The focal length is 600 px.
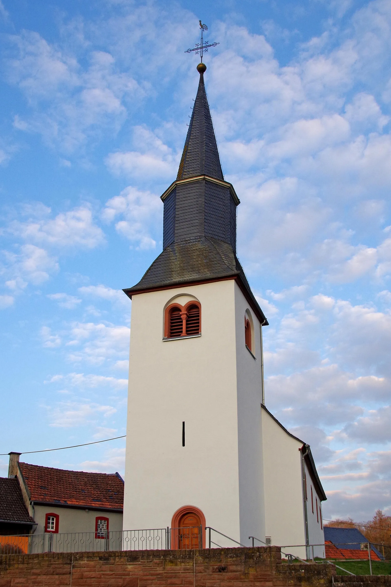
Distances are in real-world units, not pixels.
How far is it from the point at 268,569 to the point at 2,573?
21.6 ft

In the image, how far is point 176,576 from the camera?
42.9 ft

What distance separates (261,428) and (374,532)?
2460 inches

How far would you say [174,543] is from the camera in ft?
55.8

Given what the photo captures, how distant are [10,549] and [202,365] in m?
8.09

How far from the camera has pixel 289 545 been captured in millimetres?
18273

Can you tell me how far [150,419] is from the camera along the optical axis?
18.7 m

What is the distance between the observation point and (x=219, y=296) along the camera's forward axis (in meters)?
19.7

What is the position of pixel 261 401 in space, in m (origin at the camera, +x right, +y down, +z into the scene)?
(2.36, 3.83, 21.42)

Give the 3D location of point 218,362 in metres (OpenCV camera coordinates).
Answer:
(0.71, 2.15, 18.73)

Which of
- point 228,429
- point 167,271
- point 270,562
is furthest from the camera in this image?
point 167,271

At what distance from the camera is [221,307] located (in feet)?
63.9

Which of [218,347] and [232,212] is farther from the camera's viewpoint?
[232,212]

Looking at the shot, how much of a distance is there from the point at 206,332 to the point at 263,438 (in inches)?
172

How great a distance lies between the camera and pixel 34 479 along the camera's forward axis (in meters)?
27.5

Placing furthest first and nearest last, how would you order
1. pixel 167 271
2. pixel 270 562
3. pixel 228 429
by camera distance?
pixel 167 271 → pixel 228 429 → pixel 270 562

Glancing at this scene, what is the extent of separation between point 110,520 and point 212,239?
15.0 m

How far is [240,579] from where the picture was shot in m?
12.7

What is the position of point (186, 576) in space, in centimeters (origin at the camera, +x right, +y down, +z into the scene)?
(-20, 609, 1302)

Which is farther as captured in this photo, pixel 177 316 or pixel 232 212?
pixel 232 212

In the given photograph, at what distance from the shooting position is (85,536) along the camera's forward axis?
80.9 ft

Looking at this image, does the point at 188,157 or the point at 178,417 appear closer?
the point at 178,417

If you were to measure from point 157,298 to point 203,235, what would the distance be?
3.11 m
